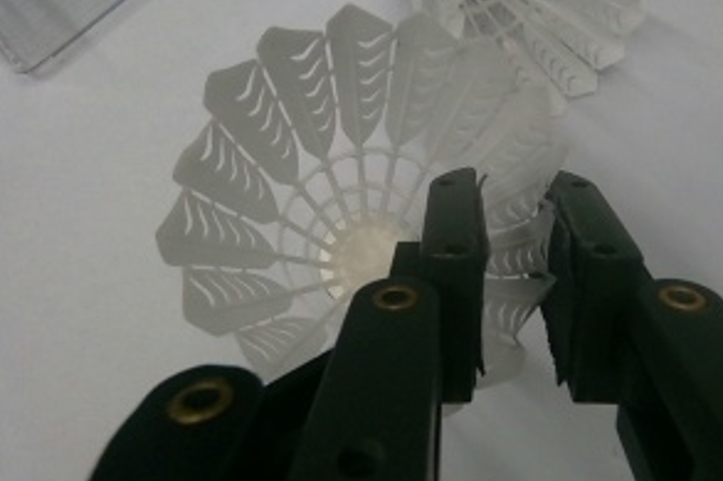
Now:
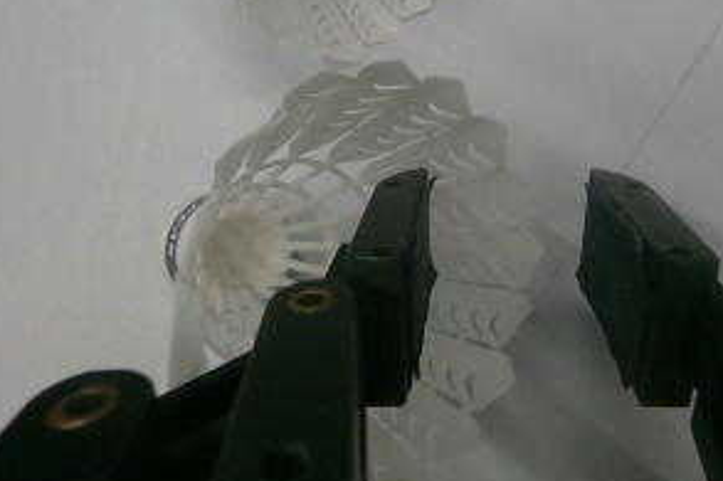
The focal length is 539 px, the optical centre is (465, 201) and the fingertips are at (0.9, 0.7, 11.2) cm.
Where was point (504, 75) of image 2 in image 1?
[663, 163]
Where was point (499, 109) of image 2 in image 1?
[657, 192]
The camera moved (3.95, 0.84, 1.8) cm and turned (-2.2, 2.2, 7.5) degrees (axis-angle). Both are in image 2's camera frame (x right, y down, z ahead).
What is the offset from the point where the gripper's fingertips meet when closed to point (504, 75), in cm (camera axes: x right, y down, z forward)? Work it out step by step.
Same point in image 1: (663, 163)
Lens distortion: small
Without the rotation = (663, 163) rotated by (2.2, -2.2, -7.5) degrees = (633, 119)
Shift in x = 633 - 504 = 129 px
Pixels from centre = 633 - 465 = 168 px
Depth = (focal length * move right - pixels from centre * move ahead) / shift = (539 * 3.95 - 168 * 1.8) / 129 = (2129.05 - 302.4) / 129 = 1826.65 / 129 = 14.2 cm
Right of the camera = (x - centre x) * depth / focal length = (504 - 465) * 14.2 / 539 = 1.0 cm
Down from the camera = (y - centre y) * depth / focal length = (75 - 201) * 14.2 / 539 = -3.3 cm
From the fingertips = (right, down, depth) - fingertips = (1.0, -3.3, 14.2) - (0.9, 0.7, 11.2) = (0.1, -4.0, 3.0) cm
If I closed now, would that point be between the fingertips? no
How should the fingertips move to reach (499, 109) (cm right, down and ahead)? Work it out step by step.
Same point in image 1: (657, 192)
Lens distortion: small
Without the rotation = (657, 192) rotated by (2.2, -2.2, -7.5) degrees = (630, 148)
Shift in x = 630 - 499 = 131 px
Pixels from centre = 630 - 465 = 165 px
Depth = (focal length * move right - pixels from centre * move ahead) / shift = (539 * 3.95 - 165 * 1.8) / 131 = (2129.05 - 297) / 131 = 1832.05 / 131 = 14.0 cm
Right of the camera = (x - centre x) * depth / focal length = (499 - 465) * 14.0 / 539 = 0.9 cm
Down from the camera = (y - centre y) * depth / focal length = (109 - 201) * 14.0 / 539 = -2.4 cm
From the fingertips = (right, down, depth) - fingertips = (0.9, -2.4, 14.0) - (0.9, 0.7, 11.2) = (0.0, -3.1, 2.8) cm
If I closed now, would that point be between the fingertips? no
